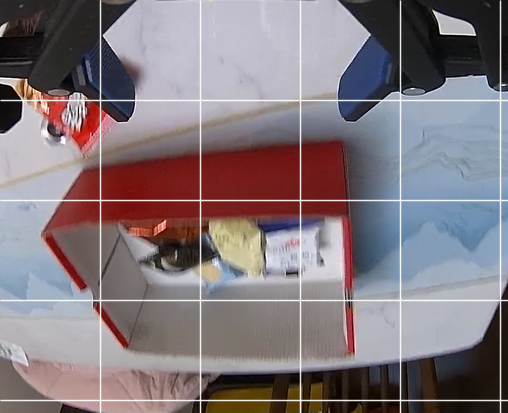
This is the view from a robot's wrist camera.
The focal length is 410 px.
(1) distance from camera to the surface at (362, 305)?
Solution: 52.9cm.
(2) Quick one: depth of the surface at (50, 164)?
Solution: 43.1cm.
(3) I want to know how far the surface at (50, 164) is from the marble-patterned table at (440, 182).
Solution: 42.3cm.
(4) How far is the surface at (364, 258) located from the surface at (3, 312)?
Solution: 70.0cm.
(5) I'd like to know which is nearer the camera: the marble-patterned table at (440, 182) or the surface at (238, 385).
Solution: The marble-patterned table at (440, 182).
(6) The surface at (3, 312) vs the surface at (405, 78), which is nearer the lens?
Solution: The surface at (405, 78).
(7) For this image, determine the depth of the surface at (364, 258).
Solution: 46.7cm.
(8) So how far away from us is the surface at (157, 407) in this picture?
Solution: 89.8cm.
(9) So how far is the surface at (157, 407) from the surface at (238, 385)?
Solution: 131.4cm.
